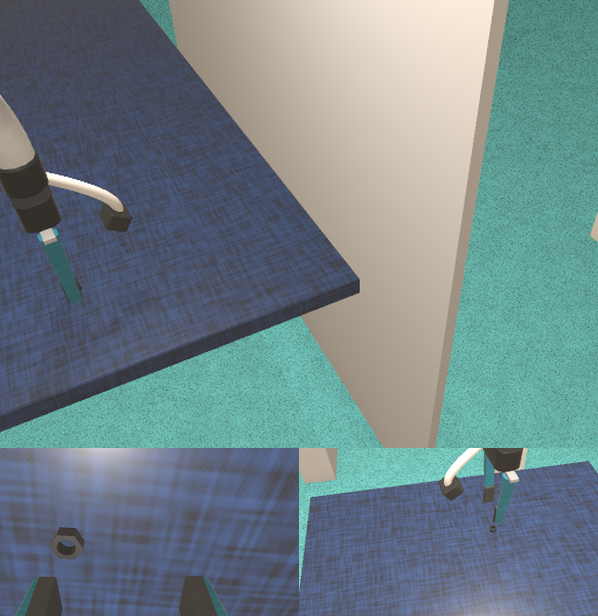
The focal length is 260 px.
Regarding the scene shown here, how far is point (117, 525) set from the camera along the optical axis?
0.114 meters

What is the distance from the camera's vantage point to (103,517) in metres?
0.112

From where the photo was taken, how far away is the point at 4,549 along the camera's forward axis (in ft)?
0.377

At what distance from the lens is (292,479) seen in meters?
0.112

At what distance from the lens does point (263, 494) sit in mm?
114

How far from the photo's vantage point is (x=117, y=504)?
0.109 m

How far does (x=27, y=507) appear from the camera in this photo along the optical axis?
0.105 m

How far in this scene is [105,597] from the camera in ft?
0.455
